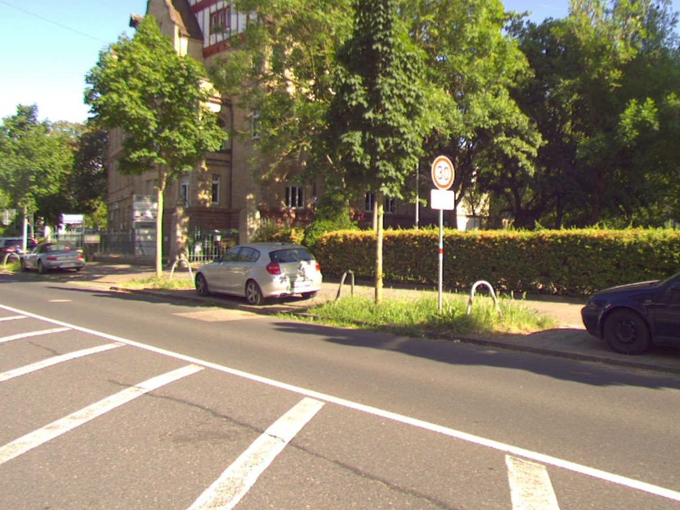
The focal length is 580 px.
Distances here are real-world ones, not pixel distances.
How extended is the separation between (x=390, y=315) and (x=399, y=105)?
3974mm

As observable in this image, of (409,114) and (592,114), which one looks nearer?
(409,114)

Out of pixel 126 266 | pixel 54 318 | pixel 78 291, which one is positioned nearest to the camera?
pixel 54 318

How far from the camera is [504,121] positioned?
2332 centimetres

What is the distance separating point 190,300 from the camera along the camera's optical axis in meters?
15.9

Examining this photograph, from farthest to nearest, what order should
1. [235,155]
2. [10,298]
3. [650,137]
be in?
[235,155]
[650,137]
[10,298]

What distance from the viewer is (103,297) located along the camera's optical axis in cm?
1701

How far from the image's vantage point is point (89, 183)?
7441 cm

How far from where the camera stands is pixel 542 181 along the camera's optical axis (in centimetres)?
2675

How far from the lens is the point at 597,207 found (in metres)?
32.9

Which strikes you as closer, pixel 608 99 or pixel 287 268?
pixel 287 268

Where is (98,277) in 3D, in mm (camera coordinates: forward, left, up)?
(25483, 9785, -852)

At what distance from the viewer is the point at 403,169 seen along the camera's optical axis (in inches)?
470

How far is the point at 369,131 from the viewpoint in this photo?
11408 mm

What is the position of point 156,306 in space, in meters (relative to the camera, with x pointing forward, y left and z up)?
(14.88, 4.37, -1.19)

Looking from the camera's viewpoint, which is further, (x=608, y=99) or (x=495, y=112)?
(x=608, y=99)

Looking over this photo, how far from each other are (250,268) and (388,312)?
4.29 m

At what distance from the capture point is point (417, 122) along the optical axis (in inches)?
472

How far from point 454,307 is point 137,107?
11875 millimetres

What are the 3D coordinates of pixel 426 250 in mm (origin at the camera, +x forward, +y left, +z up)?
(16222, -2453, 134)

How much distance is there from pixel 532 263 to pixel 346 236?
680 centimetres

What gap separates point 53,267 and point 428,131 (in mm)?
19468

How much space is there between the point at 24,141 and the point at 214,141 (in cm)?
1357
